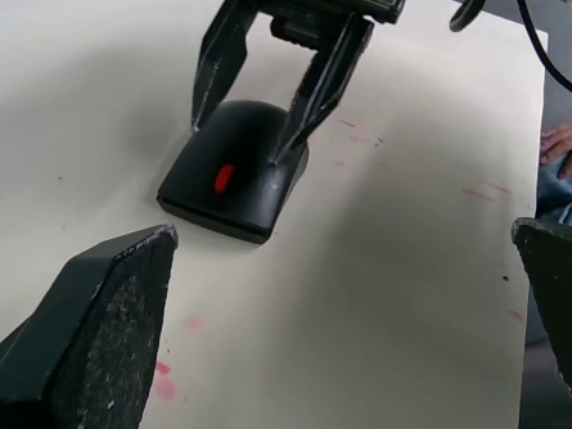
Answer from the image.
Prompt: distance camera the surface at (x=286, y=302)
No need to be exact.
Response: 22 cm

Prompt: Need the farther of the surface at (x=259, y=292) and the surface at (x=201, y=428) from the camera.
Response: The surface at (x=259, y=292)

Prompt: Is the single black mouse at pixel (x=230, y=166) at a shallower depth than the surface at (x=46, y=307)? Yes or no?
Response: No

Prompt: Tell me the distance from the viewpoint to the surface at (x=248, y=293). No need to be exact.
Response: 22 cm

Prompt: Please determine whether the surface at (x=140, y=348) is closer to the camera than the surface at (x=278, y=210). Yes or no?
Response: Yes

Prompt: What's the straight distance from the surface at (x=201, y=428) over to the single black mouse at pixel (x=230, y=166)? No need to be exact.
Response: 13 cm

